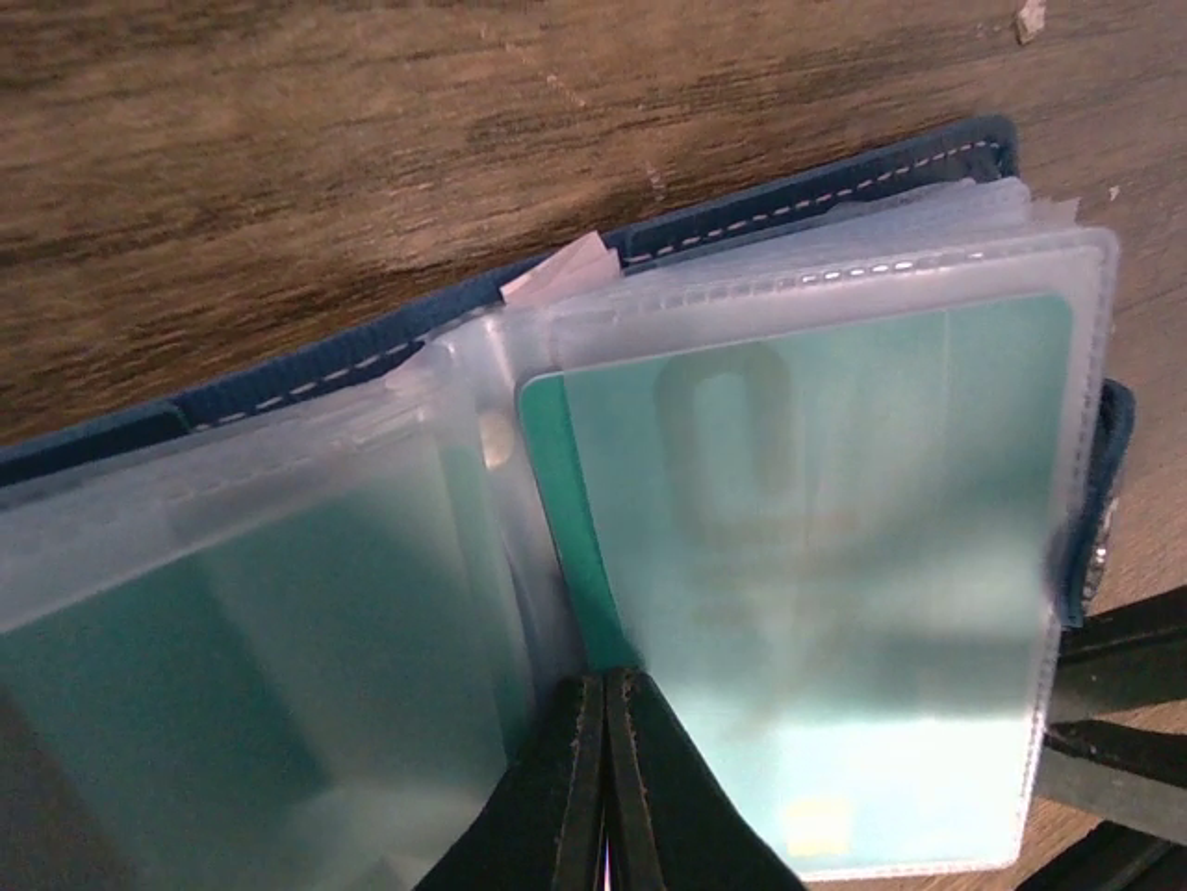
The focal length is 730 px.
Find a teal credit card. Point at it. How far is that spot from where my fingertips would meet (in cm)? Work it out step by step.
Where the fingertips would meet: at (605, 716), depth ≈ 9.5 cm
Teal credit card: at (805, 524), depth ≈ 8.4 cm
Ahead = object depth − fingertip depth = 8.4 − 9.5 = -1.1 cm
Right of the fingertips ≈ 2.3 cm
Down from the fingertips ≈ -2.6 cm
Straight-line distance = √(ahead² + right² + down²) = √((-1.1)² + 2.3² + (-2.6)²) = 3.6 cm
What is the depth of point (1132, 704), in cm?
9.4
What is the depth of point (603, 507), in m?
0.079
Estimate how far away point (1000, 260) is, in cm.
7.0
